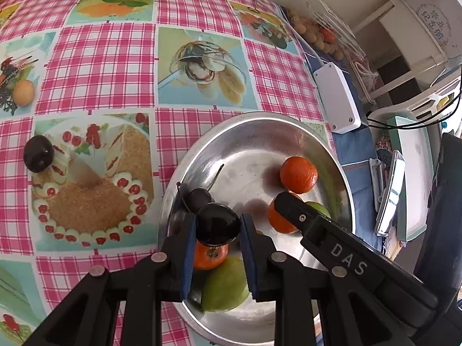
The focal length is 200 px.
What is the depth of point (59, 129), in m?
0.138
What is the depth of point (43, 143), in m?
0.114
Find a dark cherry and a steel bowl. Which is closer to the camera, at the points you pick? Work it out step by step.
Dark cherry: at (217, 223), depth ≈ 11.3 cm
Steel bowl: at (252, 144), depth ≈ 20.4 cm
Depths: 11.3 < 20.4
Closer to the camera: dark cherry
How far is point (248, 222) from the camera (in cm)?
10.5
